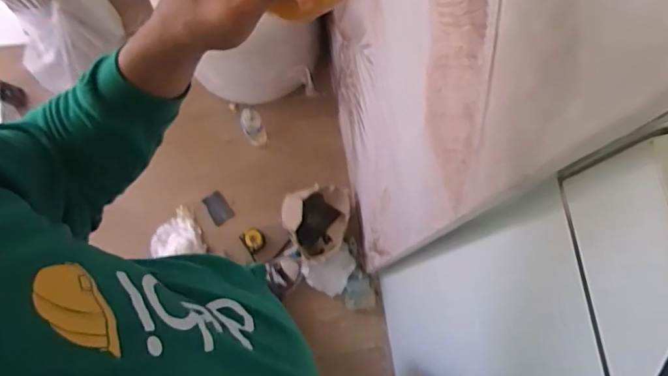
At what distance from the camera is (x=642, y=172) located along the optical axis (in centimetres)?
27.5

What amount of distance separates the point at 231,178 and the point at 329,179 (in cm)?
30.5

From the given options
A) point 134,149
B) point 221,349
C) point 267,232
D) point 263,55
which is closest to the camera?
point 221,349

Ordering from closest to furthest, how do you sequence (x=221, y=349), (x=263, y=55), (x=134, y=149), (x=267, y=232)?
1. (x=221, y=349)
2. (x=134, y=149)
3. (x=263, y=55)
4. (x=267, y=232)

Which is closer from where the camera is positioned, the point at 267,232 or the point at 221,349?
the point at 221,349

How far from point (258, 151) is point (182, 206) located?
0.285 meters

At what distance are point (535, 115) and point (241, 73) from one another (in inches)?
47.36

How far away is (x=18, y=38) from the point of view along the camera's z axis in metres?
1.583

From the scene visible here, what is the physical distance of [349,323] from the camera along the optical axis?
1.469 meters

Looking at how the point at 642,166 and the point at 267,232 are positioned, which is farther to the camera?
the point at 267,232

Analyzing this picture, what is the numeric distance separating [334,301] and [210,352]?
1.136 metres

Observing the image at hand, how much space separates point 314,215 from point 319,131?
0.273 metres

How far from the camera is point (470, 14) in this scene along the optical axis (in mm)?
404

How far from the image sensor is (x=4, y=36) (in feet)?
5.189

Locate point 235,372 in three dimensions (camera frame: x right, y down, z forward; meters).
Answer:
(-0.075, 0.141, 0.379)

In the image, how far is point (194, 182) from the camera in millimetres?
1526

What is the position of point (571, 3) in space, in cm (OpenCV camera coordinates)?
(12.7, -9.9, 26.6)

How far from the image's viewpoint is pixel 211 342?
1.228ft

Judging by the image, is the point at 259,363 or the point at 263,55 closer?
the point at 259,363

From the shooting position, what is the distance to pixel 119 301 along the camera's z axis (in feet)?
1.032

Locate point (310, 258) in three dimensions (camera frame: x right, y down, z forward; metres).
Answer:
(-0.065, 0.200, 1.406)

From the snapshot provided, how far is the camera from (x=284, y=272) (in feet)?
4.692

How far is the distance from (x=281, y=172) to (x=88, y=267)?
49.07 inches
